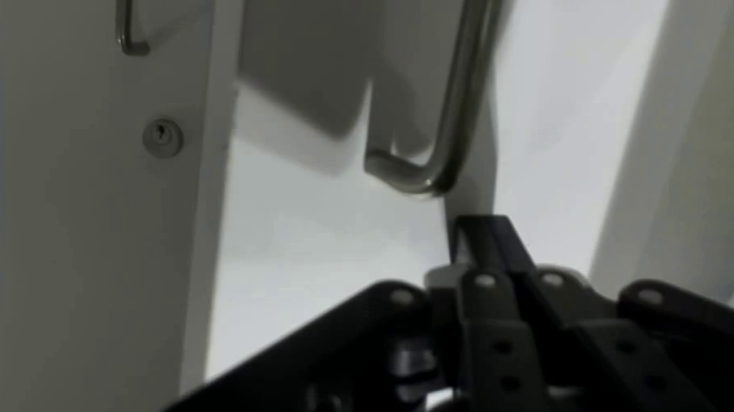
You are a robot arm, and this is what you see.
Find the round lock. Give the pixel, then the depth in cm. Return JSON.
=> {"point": [162, 139], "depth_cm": 36.5}
